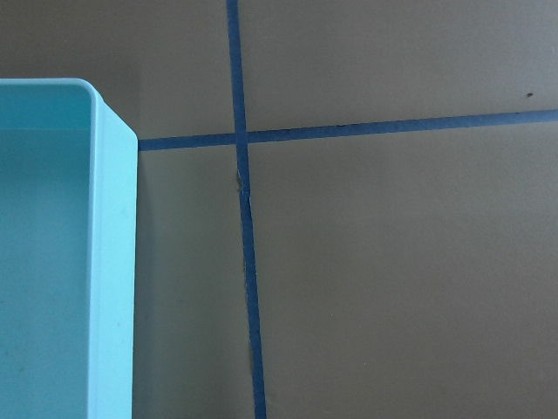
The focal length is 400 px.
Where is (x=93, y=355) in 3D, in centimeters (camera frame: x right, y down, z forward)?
(-11.9, 9.5, 25.8)

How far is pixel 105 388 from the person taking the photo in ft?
0.924

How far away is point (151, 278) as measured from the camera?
36.0cm

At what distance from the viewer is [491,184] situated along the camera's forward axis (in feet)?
1.200

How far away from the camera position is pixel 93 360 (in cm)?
25.6

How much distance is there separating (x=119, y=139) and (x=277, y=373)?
239 mm

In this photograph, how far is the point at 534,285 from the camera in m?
0.363

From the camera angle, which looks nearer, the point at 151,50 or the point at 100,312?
the point at 100,312

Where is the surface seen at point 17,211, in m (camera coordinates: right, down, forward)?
(-0.232, 0.003, 0.356)

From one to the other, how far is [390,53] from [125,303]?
0.319 metres

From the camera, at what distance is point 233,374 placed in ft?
1.174

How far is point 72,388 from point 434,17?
465 millimetres

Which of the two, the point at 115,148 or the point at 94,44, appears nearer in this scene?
the point at 115,148

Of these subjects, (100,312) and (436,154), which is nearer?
(100,312)

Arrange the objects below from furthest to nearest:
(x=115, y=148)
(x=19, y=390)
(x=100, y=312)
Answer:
(x=19, y=390)
(x=115, y=148)
(x=100, y=312)

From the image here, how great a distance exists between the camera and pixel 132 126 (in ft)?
1.193

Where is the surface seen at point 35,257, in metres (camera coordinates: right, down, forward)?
(-0.215, 0.044, 0.354)

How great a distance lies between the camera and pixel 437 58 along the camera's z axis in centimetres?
36.9

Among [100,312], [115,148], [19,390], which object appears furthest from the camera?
[19,390]

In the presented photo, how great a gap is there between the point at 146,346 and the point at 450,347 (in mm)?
272

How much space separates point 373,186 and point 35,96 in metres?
0.275

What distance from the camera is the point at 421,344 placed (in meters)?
0.360

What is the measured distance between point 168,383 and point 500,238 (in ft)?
1.068
